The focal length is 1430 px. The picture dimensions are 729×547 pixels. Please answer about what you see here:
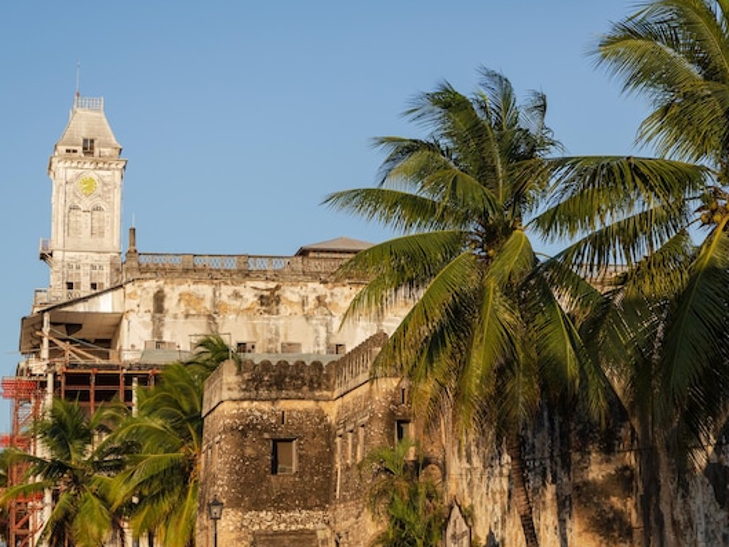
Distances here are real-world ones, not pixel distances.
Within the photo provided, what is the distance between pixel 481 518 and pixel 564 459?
3.38 meters

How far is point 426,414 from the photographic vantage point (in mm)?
23496

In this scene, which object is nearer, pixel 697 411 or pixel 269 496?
pixel 697 411

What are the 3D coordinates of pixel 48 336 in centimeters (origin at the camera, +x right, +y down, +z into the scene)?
(-1445, 290, 6539)

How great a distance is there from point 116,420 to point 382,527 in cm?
2439

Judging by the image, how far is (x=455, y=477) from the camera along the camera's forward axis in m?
29.5

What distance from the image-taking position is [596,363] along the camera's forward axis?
67.9 ft

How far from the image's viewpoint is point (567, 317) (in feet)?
71.2

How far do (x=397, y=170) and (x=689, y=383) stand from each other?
784 cm

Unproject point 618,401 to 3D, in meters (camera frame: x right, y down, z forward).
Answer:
(4.33, 2.19, 24.39)

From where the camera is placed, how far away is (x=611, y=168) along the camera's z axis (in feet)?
58.7

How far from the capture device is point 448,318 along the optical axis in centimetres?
2214

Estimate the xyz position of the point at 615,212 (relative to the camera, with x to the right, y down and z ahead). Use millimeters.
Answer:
(3222, -779, 18370)

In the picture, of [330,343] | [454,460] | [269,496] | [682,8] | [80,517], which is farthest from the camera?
[330,343]

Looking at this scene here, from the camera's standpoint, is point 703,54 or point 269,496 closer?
point 703,54

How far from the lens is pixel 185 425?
41350mm

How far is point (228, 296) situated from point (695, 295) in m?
45.8

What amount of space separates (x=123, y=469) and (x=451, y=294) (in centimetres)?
2687

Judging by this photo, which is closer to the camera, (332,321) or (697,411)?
(697,411)

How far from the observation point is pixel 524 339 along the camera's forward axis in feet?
71.7

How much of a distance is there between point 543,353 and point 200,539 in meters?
18.8

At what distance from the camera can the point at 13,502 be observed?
6081 cm

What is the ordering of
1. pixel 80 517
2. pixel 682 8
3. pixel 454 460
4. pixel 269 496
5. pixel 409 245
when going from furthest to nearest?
pixel 80 517 > pixel 269 496 > pixel 454 460 > pixel 409 245 > pixel 682 8
